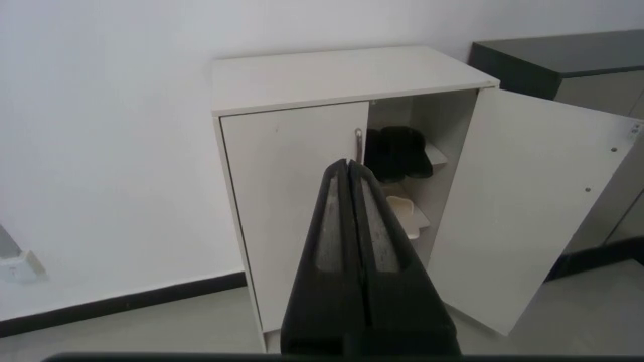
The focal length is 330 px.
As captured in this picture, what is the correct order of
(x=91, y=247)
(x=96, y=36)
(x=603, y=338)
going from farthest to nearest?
(x=603, y=338) > (x=91, y=247) > (x=96, y=36)

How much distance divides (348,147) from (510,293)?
61.5 cm

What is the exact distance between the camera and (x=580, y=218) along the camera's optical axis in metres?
0.666

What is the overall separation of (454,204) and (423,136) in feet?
0.631

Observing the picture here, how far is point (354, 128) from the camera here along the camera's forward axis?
0.616 metres

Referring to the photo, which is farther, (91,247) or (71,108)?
(91,247)

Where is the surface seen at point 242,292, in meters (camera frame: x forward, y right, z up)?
(1.222, -0.299, -0.394)

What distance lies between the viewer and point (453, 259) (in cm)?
92.8

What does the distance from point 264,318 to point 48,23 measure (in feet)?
2.695

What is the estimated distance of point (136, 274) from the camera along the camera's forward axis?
108.7 cm

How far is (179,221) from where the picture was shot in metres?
1.010

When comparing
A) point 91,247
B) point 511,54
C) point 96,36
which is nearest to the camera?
point 96,36

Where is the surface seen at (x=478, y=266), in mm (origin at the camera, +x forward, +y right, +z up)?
(888, 422, -219)

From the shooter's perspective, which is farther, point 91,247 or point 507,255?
point 91,247

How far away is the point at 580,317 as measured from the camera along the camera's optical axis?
4.057ft

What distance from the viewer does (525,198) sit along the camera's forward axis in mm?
723

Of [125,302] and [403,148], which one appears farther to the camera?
[125,302]

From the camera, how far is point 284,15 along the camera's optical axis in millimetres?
755

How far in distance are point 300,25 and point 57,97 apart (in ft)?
1.872

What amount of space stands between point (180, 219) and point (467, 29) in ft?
3.257

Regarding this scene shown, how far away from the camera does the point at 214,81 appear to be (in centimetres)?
62.5

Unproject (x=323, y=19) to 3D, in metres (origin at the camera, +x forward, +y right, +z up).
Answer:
(0.783, 0.003, 0.399)

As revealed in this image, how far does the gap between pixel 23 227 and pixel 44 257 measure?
121mm
